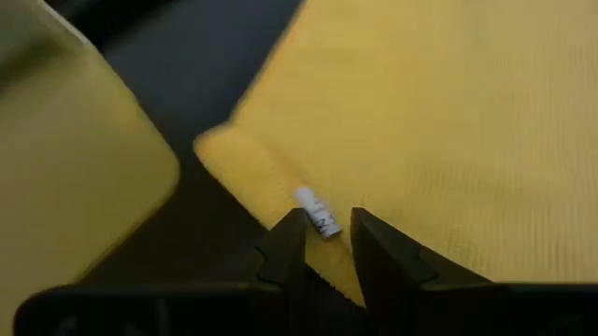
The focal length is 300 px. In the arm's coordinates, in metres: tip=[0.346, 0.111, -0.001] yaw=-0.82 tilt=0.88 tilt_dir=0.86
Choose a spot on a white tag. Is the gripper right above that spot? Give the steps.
White tag: pixel (318, 213)
Where the gripper would land: (330, 228)
Offset right in the image ≈ -0.004 m
Offset up in the image ≈ 0.007 m
Image right, in the arm's axes = (cos(yaw), sin(yaw)) = (cos(-0.82), sin(-0.82)) = (0.682, -0.731)
Image up, in the arm's axes = (-sin(yaw), cos(yaw)) = (0.731, 0.682)
Move = offset right × image right + offset up × image up = -0.004 × (0.682, -0.731) + 0.007 × (0.731, 0.682) = (0.002, 0.008) m
Goal = tip + move = (0.346, 0.111) + (0.002, 0.008) = (0.348, 0.119) m
Distance to move = √(0.002² + 0.008²) = 0.008 m
Lined up (within 0.02 m)? 0.008 < 0.02, so yes
